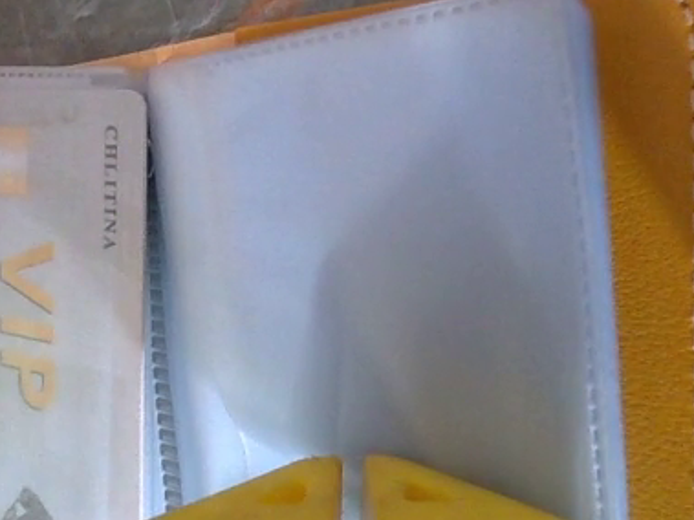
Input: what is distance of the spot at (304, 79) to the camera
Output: Roughly 83 millimeters
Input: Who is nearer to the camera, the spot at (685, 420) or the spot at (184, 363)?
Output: The spot at (685, 420)
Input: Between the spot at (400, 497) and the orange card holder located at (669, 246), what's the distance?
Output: Roughly 39 millimeters
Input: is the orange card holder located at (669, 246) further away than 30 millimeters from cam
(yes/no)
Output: Yes
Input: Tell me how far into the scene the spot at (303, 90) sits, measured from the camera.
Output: Roughly 84 millimeters
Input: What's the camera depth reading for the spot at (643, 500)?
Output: Roughly 78 millimeters
